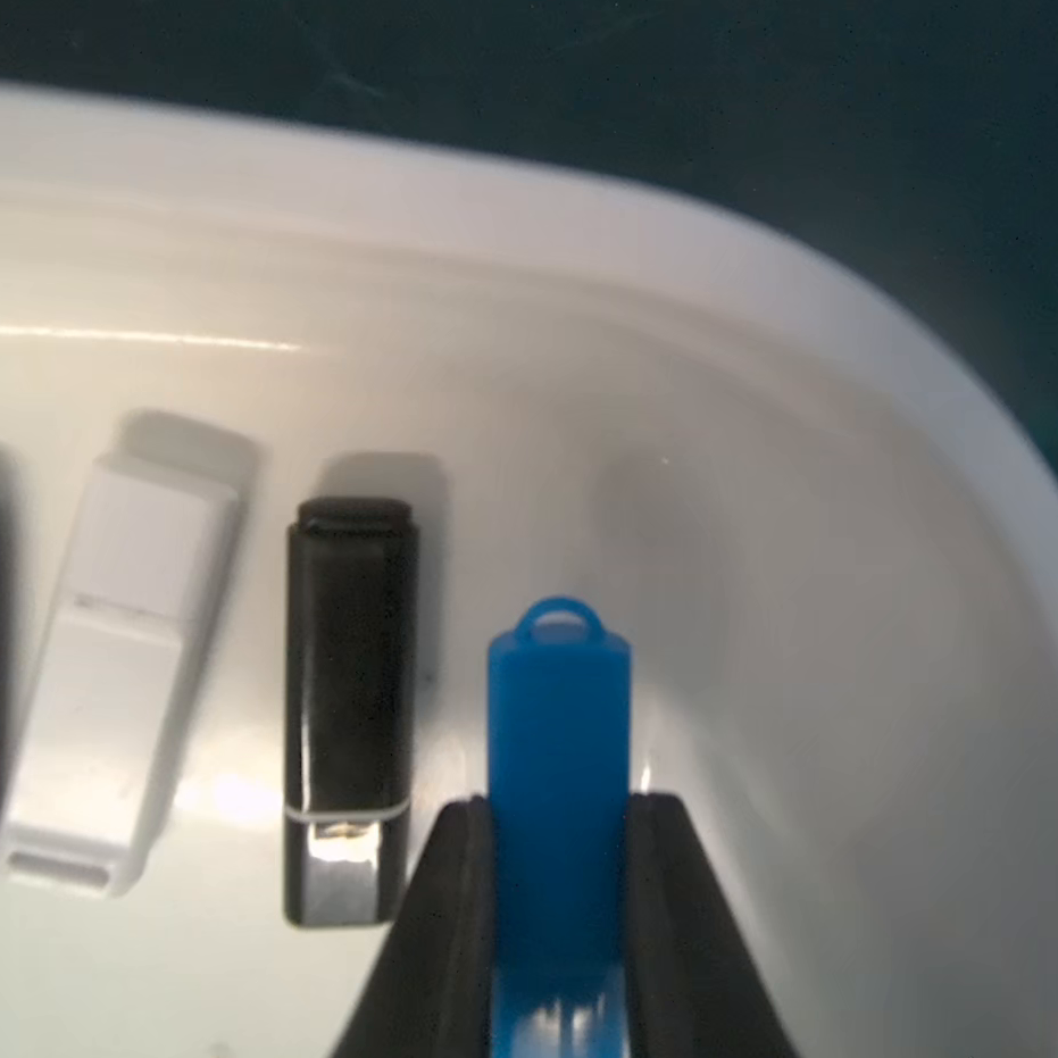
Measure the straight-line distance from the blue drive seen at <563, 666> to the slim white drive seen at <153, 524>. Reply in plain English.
The 3D distance between the blue drive seen at <563, 666> and the slim white drive seen at <153, 524> comes to 5.9 cm.
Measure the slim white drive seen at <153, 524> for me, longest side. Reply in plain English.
The actual length of the slim white drive seen at <153, 524> is close to 5.7 cm.
